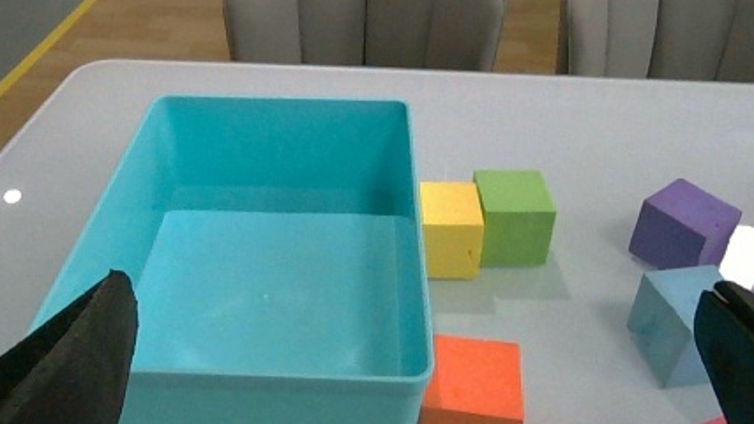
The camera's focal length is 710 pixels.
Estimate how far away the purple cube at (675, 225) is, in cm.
57.1
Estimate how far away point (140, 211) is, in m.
0.594
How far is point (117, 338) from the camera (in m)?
0.093
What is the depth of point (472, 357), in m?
0.444
